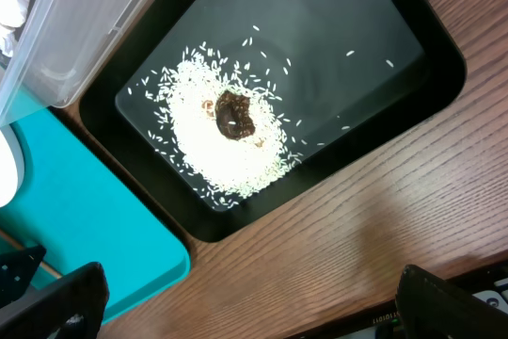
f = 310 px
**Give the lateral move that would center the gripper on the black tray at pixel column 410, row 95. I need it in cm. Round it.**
12 centimetres right

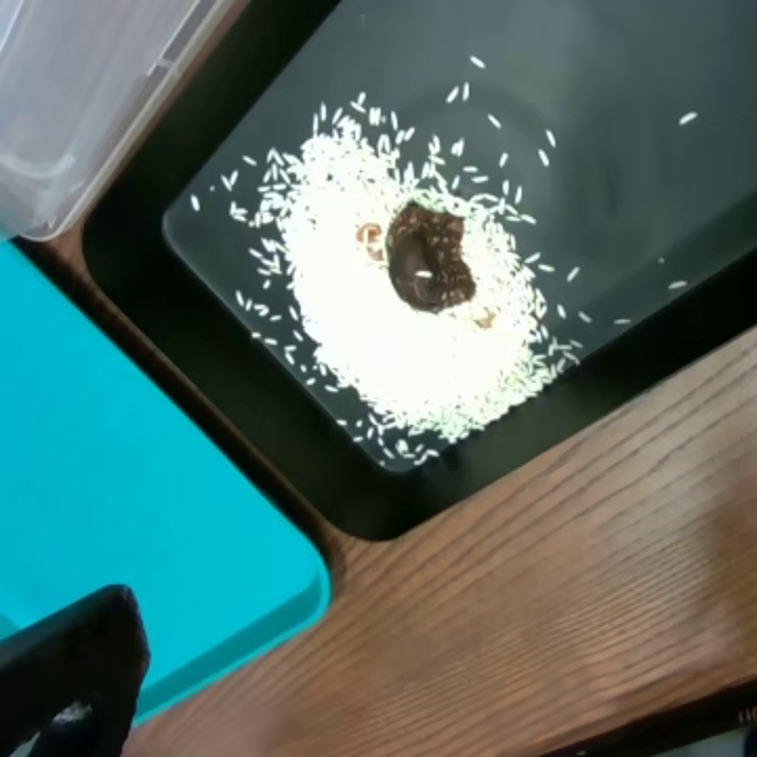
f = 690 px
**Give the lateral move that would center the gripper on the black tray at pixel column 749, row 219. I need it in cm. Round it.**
10 centimetres right

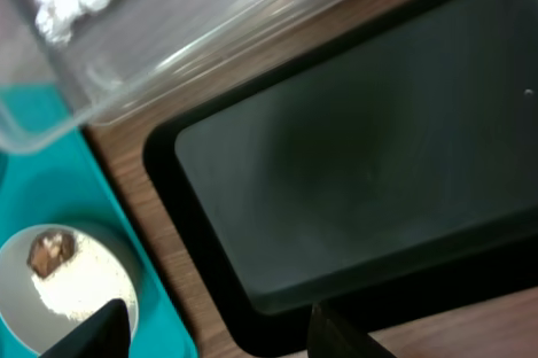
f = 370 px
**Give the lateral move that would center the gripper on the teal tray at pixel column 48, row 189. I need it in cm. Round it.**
14 centimetres left

